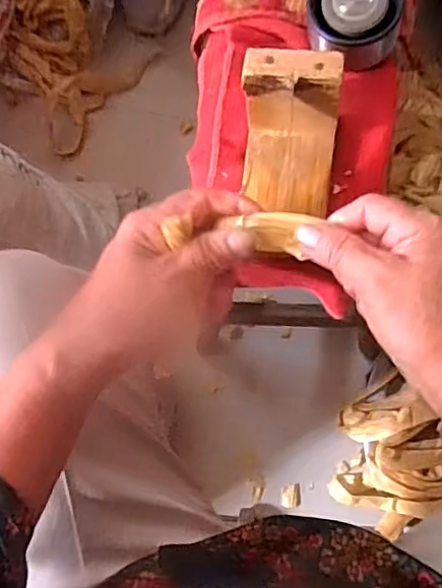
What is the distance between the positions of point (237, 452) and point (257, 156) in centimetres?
49.3

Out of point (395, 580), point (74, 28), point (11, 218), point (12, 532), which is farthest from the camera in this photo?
point (74, 28)

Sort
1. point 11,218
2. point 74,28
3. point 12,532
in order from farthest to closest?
point 74,28, point 11,218, point 12,532

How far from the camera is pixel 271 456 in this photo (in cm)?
80.0

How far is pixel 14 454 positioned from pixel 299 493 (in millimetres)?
551

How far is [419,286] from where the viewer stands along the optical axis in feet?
0.947

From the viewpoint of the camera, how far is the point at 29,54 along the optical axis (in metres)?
0.945

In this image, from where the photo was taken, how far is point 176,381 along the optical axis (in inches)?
32.10

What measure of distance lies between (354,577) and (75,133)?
0.778 m

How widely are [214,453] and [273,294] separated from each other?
0.238 m

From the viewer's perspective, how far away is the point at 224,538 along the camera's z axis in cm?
39.9

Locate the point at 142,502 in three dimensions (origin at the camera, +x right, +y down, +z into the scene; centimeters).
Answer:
(-5.8, 15.5, 42.8)

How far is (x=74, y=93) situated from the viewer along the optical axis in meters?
0.935

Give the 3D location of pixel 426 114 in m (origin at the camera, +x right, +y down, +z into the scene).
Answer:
(0.296, -0.256, 0.861)

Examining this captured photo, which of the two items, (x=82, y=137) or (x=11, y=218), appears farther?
(x=82, y=137)

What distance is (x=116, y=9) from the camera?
93.1 centimetres

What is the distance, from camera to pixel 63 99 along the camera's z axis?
3.036ft

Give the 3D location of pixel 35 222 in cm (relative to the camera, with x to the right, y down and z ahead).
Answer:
(-19.6, -7.3, 64.7)

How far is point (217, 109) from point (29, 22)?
60.3 cm

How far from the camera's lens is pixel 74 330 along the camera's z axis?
315 millimetres

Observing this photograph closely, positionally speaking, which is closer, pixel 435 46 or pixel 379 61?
pixel 379 61

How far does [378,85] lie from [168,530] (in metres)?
0.364

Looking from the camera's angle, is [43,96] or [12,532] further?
[43,96]
